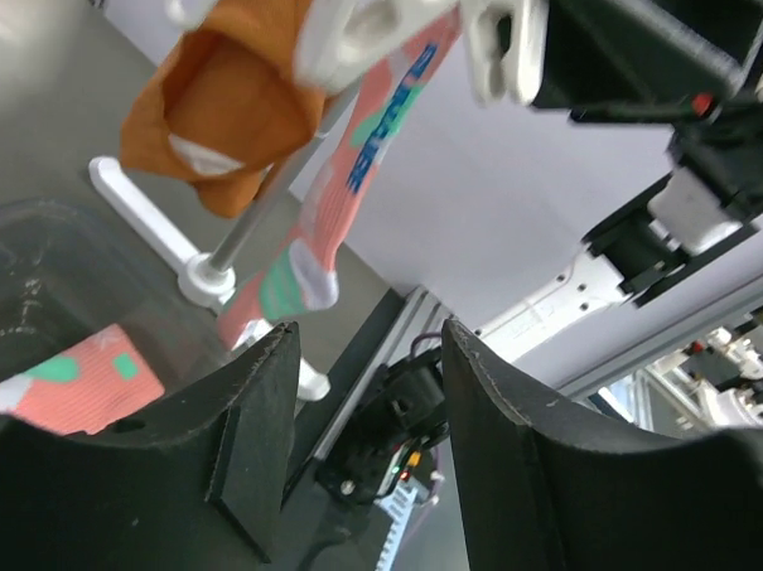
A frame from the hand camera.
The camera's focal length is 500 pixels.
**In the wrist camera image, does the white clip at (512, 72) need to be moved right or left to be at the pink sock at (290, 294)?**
Left.

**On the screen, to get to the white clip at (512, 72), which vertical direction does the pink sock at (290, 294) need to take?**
Up.

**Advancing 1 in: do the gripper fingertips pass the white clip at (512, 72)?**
No.

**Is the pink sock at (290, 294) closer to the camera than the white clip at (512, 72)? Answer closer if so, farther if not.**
Farther.

